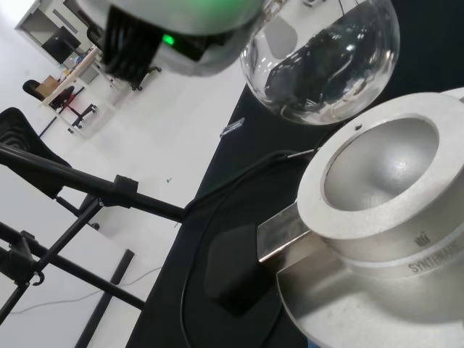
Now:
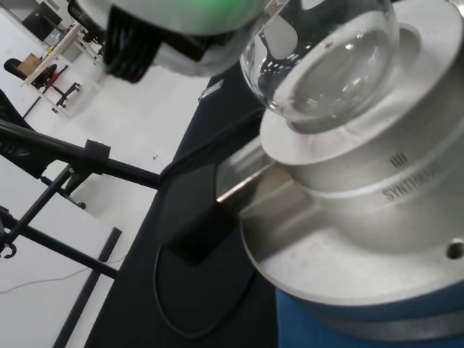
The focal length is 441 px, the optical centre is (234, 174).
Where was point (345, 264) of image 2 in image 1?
[376, 328]
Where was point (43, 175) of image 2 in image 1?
[58, 195]
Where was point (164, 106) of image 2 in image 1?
[178, 129]
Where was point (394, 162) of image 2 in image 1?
[418, 242]
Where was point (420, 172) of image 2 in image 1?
[440, 251]
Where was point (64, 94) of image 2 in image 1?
[80, 115]
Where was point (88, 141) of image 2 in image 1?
[117, 176]
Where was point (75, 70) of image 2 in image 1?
[92, 92]
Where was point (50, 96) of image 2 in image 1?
[66, 117]
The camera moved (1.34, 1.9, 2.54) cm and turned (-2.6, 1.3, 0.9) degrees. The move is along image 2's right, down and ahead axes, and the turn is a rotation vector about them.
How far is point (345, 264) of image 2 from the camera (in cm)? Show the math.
Same point in image 1: (376, 328)
Lens distortion: small
Without the rotation = (376, 328) rotated by (2.6, -1.3, -0.9) degrees = (365, 303)
Shift in y = 303 - 264 = 39 px
Pixels from centre = 303 - 174 = 129 px
Depth = (focal length * move down - pixels from centre * move ahead) / shift = (441 * 1.9 - 129 * 2.54) / 39 = (837.9 - 327.66) / 39 = 510.24 / 39 = 13.1 cm
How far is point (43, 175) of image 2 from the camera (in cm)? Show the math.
Same point in image 1: (58, 195)
Lens distortion: small
Without the rotation = (58, 195) rotated by (2.6, -1.3, -0.9) degrees = (47, 178)
Shift in x = 47 - 43 = 4 px, too small to triangulate
Depth by eye ≈ 294.9 cm
